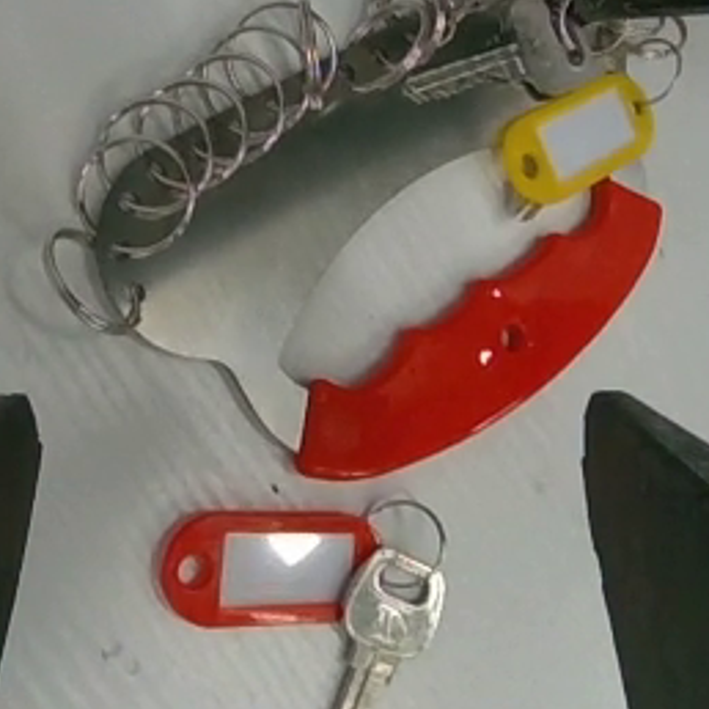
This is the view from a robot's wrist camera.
[request] When swapping the red-tagged key @ (300, 589) and the yellow tag @ (575, 138), which object travels toward the right of the frame: the yellow tag @ (575, 138) or the red-tagged key @ (300, 589)?
[reply] the red-tagged key
[request] Reading the image from its left edge, does the red-tagged key @ (300, 589) come later than the yellow tag @ (575, 138)?
[reply] no
